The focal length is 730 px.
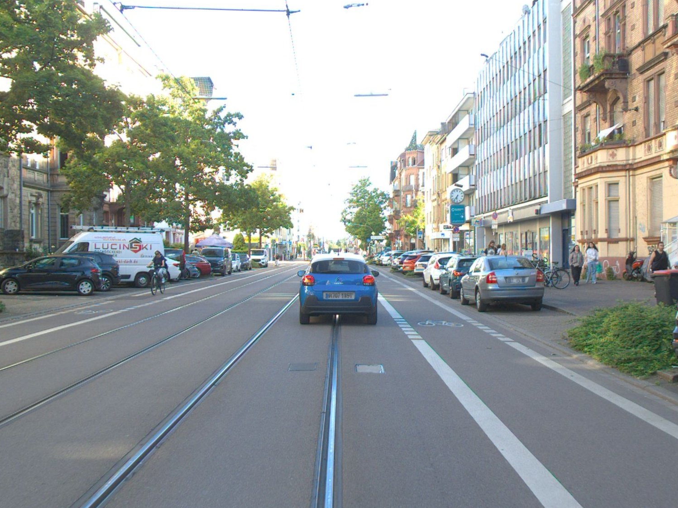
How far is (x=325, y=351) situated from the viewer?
1146 cm

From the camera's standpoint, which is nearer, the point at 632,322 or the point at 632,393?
the point at 632,393

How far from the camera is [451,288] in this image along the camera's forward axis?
83.7 feet

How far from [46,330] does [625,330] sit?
11758 millimetres

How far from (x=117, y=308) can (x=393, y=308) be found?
8.40 metres

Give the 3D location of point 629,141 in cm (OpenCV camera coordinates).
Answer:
(1241, -458, 3099)

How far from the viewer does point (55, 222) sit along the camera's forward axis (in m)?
44.5

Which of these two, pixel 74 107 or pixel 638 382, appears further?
pixel 74 107

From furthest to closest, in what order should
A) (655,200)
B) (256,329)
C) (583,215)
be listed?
(583,215) > (655,200) > (256,329)

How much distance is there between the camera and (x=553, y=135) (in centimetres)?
4366

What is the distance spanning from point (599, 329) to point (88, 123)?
668 inches

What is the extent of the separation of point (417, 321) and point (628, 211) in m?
18.0

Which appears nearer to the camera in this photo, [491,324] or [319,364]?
[319,364]

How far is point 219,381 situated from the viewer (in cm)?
907

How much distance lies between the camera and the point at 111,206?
55614mm

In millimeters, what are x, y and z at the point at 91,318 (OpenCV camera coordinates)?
(-6277, 1553, 18824)

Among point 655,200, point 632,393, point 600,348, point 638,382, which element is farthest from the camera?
point 655,200

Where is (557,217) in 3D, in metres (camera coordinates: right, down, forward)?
(13.12, -2.12, 43.66)

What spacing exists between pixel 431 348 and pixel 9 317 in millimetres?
12753

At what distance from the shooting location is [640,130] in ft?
98.8

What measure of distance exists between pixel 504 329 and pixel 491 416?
8531 mm

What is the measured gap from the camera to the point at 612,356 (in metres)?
10.3

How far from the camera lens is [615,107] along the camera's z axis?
34013mm
